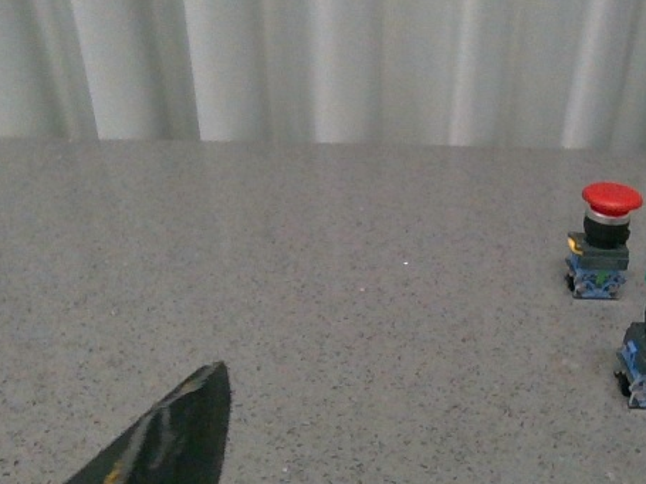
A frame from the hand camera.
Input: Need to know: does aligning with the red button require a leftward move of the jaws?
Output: no
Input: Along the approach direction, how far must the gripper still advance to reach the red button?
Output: 25.5 cm
